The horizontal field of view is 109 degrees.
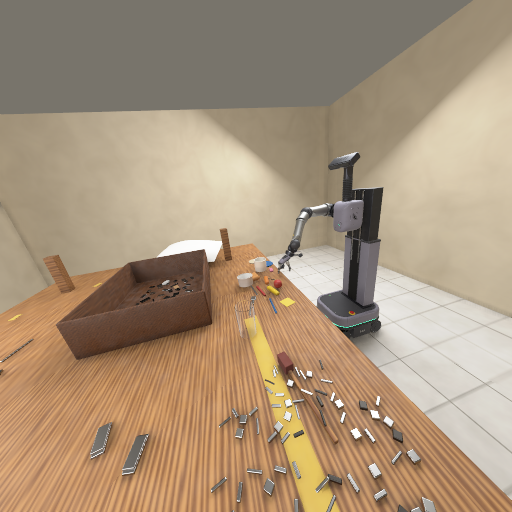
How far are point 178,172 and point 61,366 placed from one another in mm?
2804

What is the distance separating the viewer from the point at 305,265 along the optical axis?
3.082 meters

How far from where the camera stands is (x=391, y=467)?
0.372 metres

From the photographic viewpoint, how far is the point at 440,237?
77.10 inches

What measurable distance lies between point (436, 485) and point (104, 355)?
3.421ft

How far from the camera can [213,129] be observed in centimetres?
281.0

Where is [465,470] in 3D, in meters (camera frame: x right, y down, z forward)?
(0.411, 0.421, 0.357)

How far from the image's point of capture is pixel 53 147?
95.05 inches

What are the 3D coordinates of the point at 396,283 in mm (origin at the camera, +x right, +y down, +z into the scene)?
(1749, 342, 2266)

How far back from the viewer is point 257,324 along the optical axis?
80.7 cm

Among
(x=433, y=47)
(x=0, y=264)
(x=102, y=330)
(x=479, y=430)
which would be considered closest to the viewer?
(x=102, y=330)

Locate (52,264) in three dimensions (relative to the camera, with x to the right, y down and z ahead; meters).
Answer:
(-1.460, 0.061, 1.306)

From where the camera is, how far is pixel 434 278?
6.852 feet

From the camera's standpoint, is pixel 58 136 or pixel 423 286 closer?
pixel 423 286

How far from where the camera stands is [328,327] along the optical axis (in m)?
0.749

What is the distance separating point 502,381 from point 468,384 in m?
0.205

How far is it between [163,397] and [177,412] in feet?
0.250

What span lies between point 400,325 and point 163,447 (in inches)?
76.36

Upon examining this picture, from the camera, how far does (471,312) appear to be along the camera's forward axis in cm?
168.2

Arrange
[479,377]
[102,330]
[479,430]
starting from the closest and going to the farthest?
1. [102,330]
2. [479,430]
3. [479,377]

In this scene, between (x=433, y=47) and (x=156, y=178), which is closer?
(x=433, y=47)

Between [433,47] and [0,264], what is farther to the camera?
[0,264]

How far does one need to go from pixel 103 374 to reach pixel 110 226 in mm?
2922
